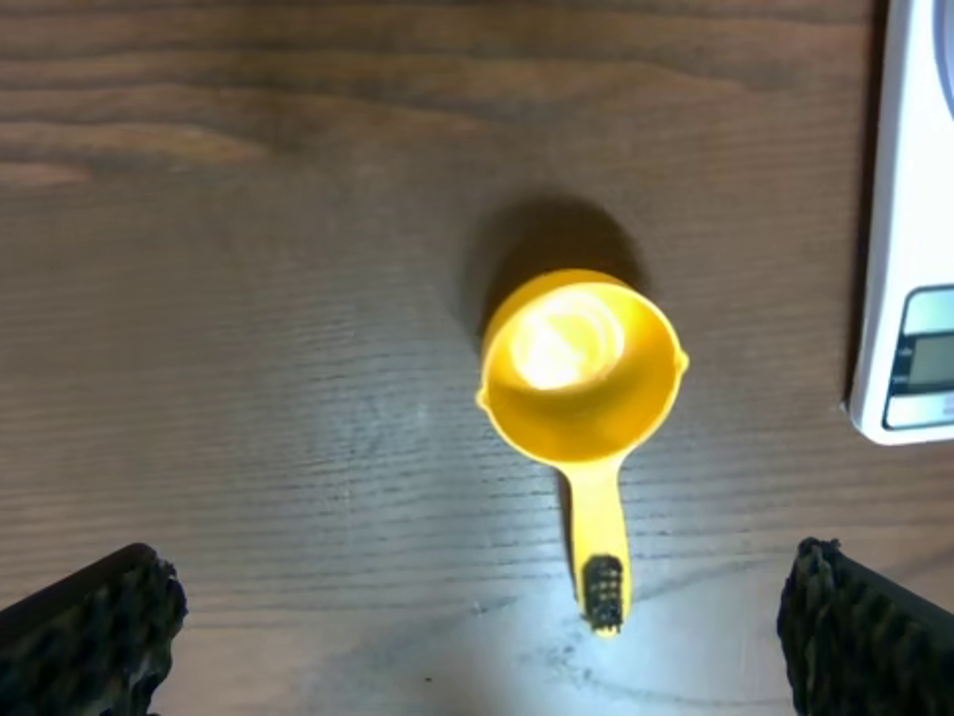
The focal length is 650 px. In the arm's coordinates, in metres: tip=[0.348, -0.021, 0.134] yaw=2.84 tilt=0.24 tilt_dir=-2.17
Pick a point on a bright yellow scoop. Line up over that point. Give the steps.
Bright yellow scoop: pixel (585, 364)
Going straight down, the gripper lands at: (455, 360)
Error right in the image ≈ 0.049 m
Error up in the image ≈ -0.002 m
Image right, in the arm's axes = (cos(yaw), sin(yaw)) = (cos(2.84), sin(2.84)) = (-0.955, 0.297)
Image up, in the arm's axes = (-sin(yaw), cos(yaw)) = (-0.297, -0.955)
Move = error right × image right + error up × image up = 0.049 × (-0.955, 0.297) + (-0.002) × (-0.297, -0.955) = (-0.046, 0.016) m
Goal = tip + move = (0.348, -0.021) + (-0.046, 0.016) = (0.302, -0.005) m
Length of the move = √((-0.046)² + 0.016²) = 0.049 m
Lined up already (within 0.02 m)? 0.049 ≥ 0.02, so no
